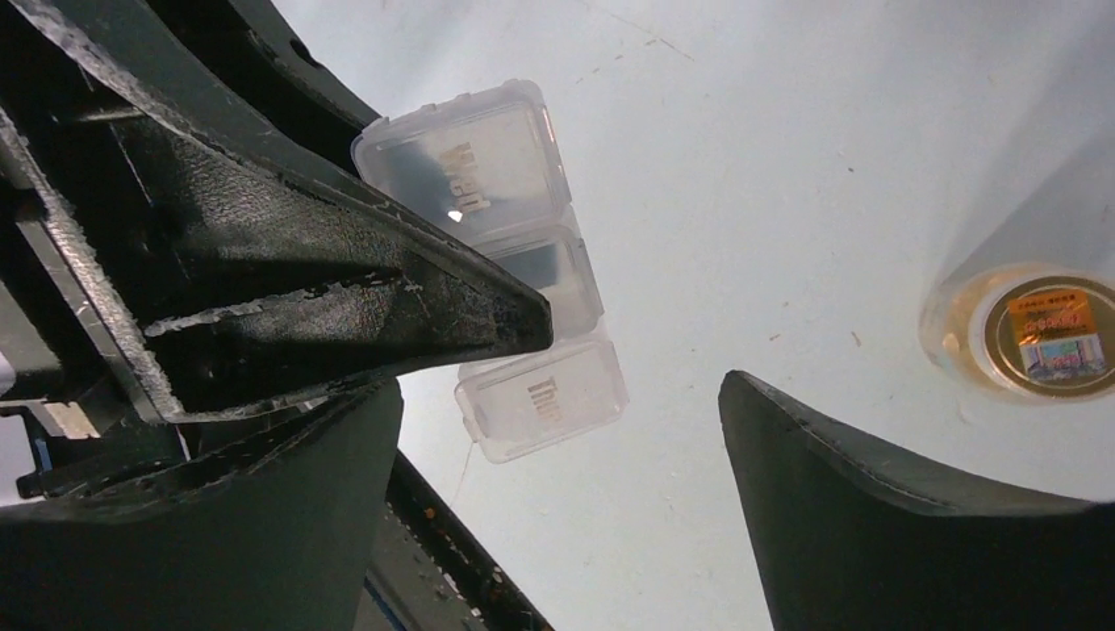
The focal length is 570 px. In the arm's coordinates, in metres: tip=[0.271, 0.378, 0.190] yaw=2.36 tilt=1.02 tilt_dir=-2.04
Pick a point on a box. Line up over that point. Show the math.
Box: pixel (526, 257)
Spot straight below the gripper: (560, 382)
Offset right in the picture ≈ 0.006 m (measured parallel to the ground, though from here the point appears left of the landing spot)
Offset up in the picture ≈ 0.028 m
Picture right, in the arm's axes = (cos(yaw), sin(yaw)) = (cos(2.36), sin(2.36)) = (-0.710, 0.704)
Picture up, in the arm's axes = (-sin(yaw), cos(yaw)) = (-0.704, -0.710)
Move = offset right × picture right + offset up × picture up = 0.006 × (-0.710, 0.704) + 0.028 × (-0.704, -0.710) = (-0.024, -0.016) m
New position = tip + move = (0.271, 0.378) + (-0.024, -0.016) = (0.247, 0.362) m
Length of the move = √((-0.024)² + (-0.016)²) = 0.029 m
Already lined up (within 0.02 m)? 0.029 ≥ 0.02, so no
